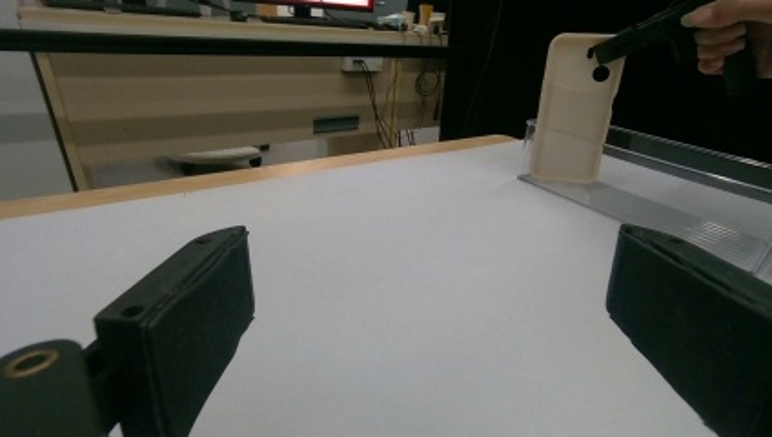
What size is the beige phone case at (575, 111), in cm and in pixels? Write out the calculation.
Actual size ≈ 16.7 cm
Edges: (563, 181), (589, 36)
Size in the image = √((589 - 563)² + (181 - 36)²) = 147 px
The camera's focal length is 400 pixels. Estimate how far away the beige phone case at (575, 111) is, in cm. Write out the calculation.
Distance from the camera = focal length · actual size / size in the image = 400 · 16.7 / 147 = 45.4 cm
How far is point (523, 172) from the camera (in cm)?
51.9
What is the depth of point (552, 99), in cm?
46.7
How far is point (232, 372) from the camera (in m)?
0.205
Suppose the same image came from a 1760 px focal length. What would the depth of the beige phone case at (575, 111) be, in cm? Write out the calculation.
Distance from the camera = focal length · actual size / size in the image = 1760 · 16.7 / 147 = 199.9 cm
